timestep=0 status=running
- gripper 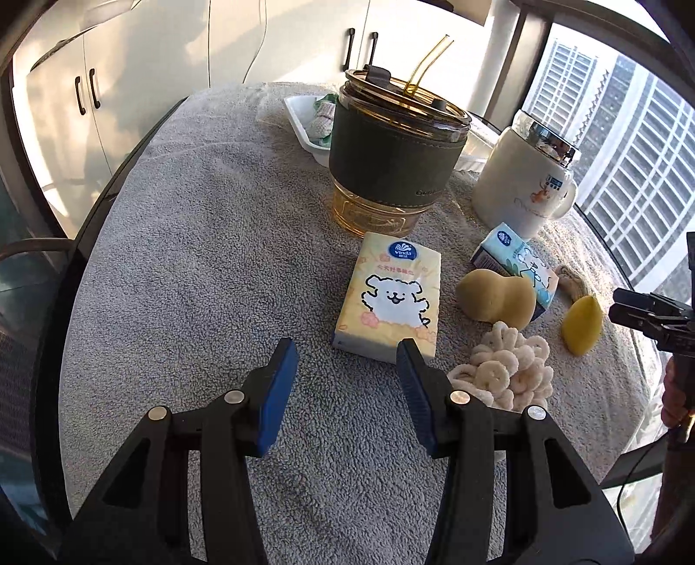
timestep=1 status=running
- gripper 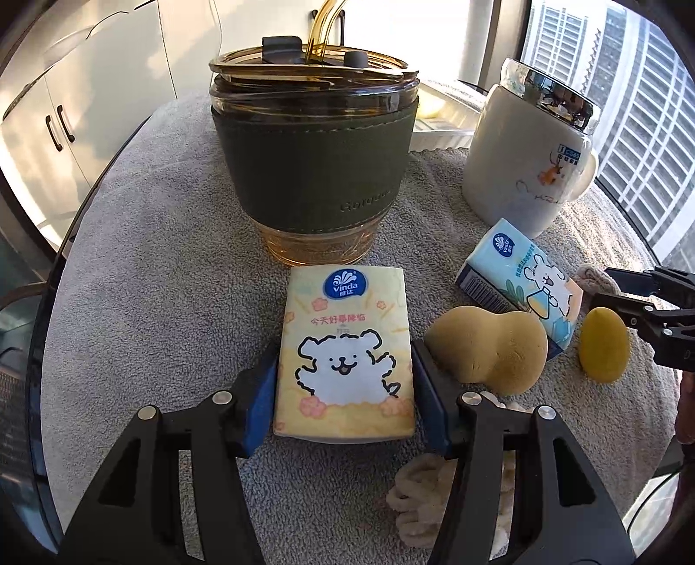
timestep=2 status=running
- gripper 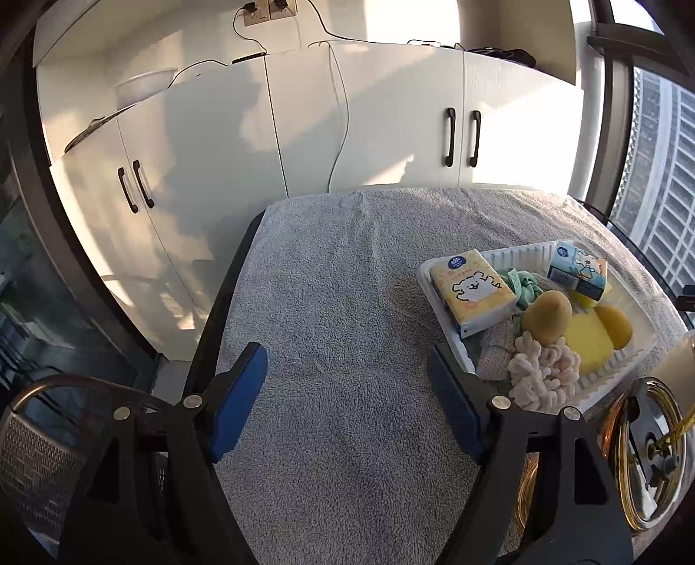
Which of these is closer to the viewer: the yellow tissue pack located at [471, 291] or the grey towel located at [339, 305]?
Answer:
yellow tissue pack
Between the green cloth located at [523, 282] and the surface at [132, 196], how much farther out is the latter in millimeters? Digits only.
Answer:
290
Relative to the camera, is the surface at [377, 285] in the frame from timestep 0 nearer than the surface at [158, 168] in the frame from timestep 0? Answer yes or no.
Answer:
yes
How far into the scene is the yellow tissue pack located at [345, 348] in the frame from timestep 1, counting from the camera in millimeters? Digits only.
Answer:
100
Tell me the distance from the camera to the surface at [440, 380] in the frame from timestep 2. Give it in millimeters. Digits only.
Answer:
94
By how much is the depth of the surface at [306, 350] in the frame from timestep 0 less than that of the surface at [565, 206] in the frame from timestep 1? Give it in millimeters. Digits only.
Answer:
63
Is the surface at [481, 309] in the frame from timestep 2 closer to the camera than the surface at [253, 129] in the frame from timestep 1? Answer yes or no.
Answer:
no
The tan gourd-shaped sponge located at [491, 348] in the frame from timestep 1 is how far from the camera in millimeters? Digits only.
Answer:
94
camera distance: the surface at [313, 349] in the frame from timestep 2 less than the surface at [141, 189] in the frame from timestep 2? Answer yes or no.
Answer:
yes
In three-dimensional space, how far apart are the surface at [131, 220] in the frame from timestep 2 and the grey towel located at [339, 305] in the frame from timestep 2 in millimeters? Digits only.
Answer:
662
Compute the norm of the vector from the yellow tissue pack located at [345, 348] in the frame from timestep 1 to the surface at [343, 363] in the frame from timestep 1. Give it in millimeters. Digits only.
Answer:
6
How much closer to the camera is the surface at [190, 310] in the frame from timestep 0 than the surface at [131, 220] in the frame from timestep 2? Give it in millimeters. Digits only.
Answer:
402
